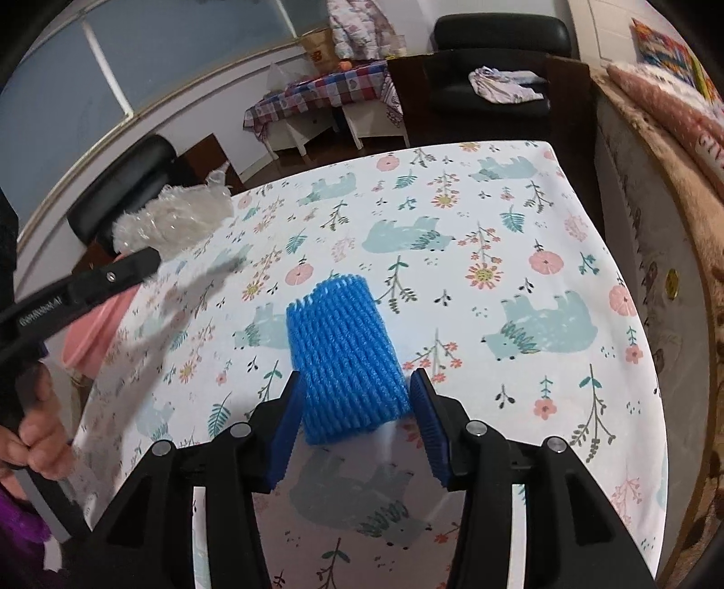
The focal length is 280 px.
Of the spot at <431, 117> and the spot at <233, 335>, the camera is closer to the spot at <233, 335>.
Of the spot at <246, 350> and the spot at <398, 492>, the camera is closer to the spot at <398, 492>.
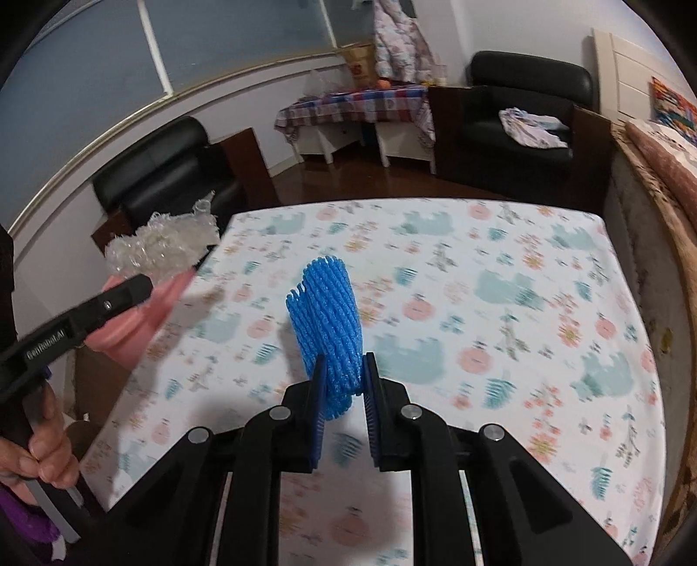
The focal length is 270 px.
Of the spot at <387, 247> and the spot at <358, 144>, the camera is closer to the spot at <387, 247>.
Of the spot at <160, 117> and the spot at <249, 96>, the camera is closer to the spot at <160, 117>.
